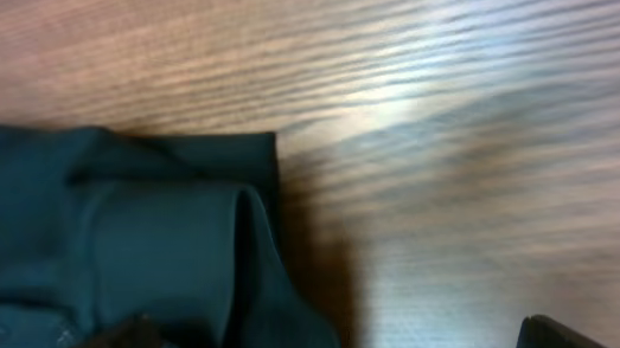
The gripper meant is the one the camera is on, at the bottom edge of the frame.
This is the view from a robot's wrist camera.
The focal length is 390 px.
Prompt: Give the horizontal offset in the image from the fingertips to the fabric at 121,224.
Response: left: 8.3 cm

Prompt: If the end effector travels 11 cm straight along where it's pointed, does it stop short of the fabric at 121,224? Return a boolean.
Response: false

